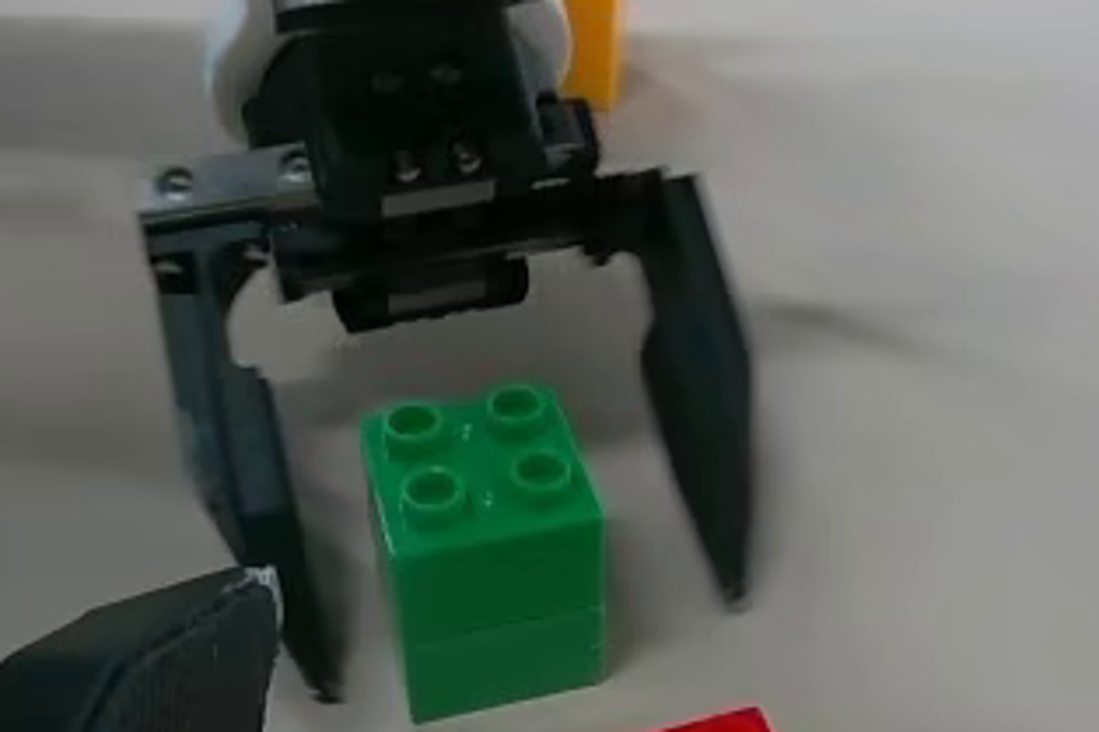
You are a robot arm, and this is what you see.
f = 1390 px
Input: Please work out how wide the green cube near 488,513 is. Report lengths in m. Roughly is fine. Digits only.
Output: 0.03
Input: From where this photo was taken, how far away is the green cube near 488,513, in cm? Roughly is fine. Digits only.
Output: 19
